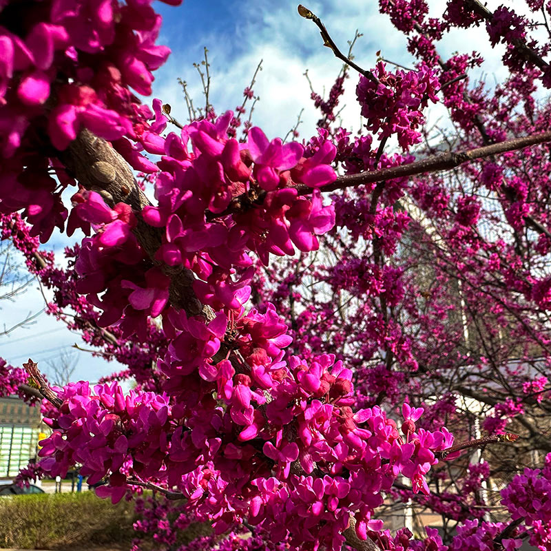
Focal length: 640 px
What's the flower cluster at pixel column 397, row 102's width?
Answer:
5.0 cm
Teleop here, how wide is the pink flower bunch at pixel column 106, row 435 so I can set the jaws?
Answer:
5.5 cm
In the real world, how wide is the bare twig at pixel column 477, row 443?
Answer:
0.4 cm
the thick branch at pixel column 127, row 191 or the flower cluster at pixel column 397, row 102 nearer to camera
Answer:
the thick branch
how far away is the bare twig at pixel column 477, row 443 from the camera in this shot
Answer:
28.1 cm
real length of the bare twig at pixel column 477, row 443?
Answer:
3.8 cm
